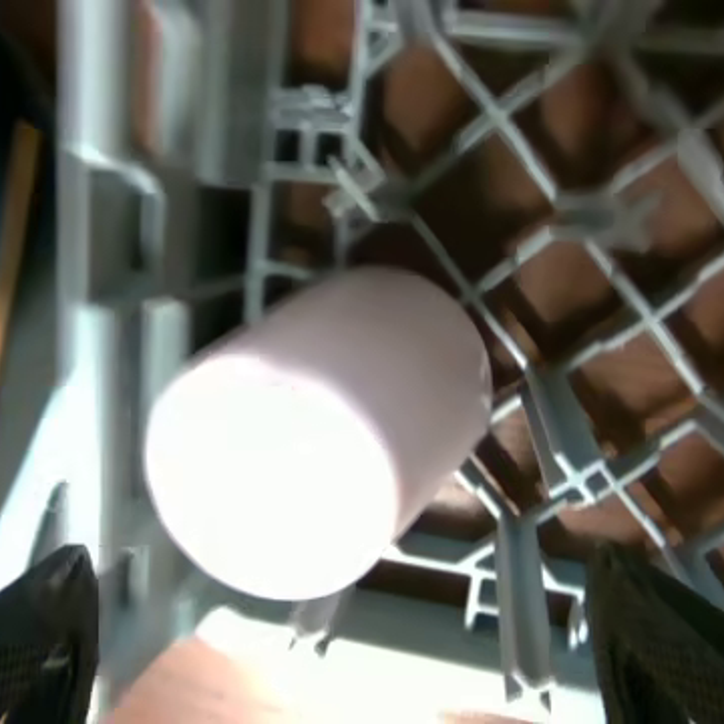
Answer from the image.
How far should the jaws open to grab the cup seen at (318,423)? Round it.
In reality, the cup seen at (318,423) is 2 in wide.
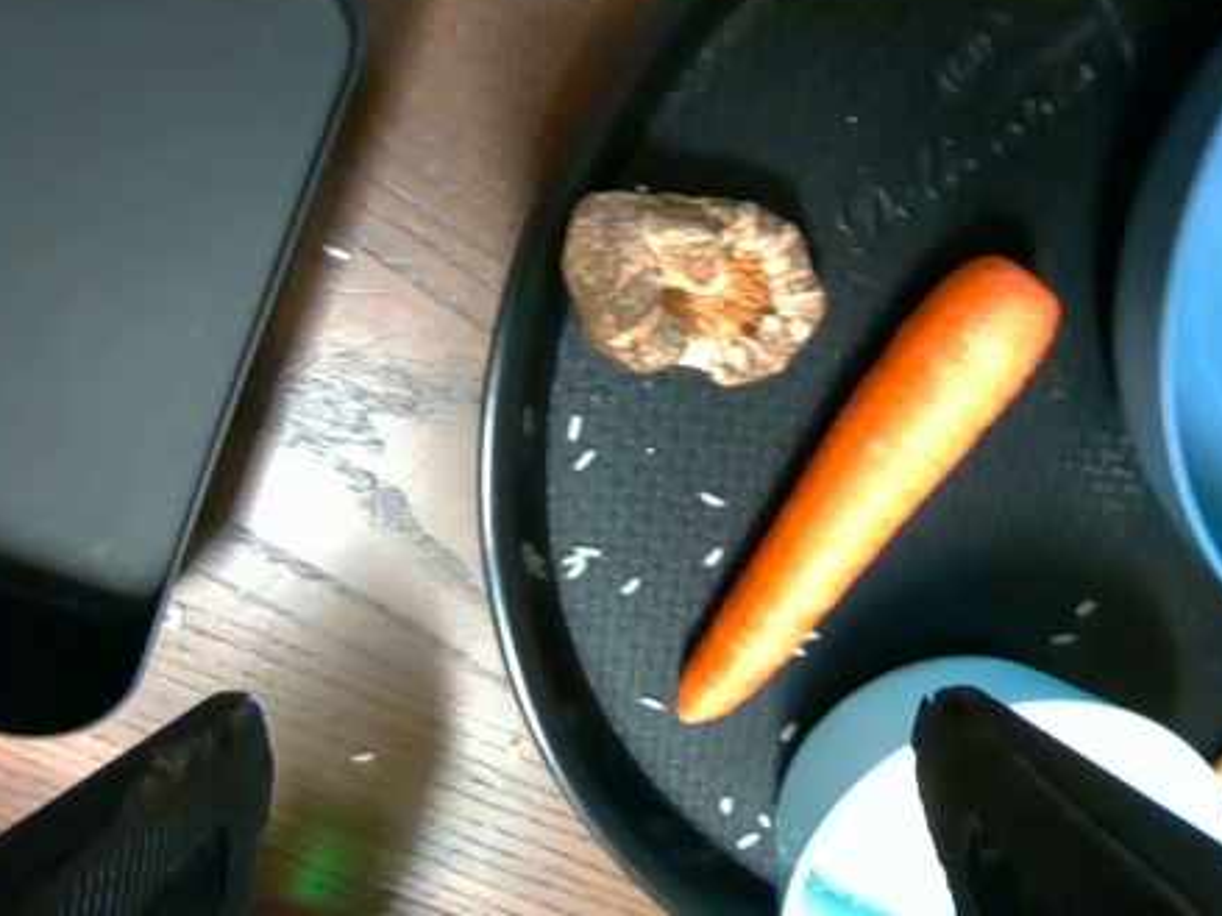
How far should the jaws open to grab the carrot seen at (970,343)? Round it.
In reality, the carrot seen at (970,343) is 1 in wide.
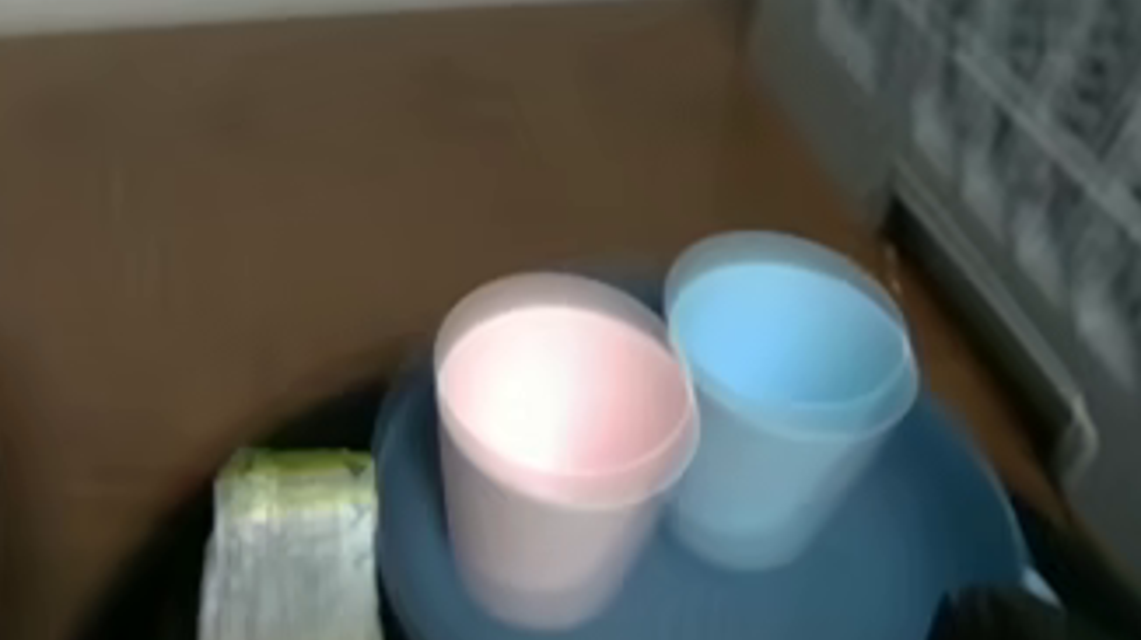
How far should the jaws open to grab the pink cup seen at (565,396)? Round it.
In reality, the pink cup seen at (565,396) is 3 in wide.
